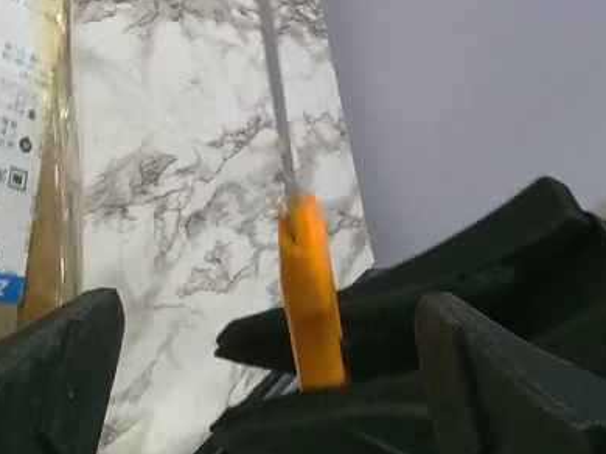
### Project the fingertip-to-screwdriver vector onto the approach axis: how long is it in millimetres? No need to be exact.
7 millimeters.

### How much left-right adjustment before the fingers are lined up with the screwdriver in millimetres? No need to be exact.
10 millimeters to the right.

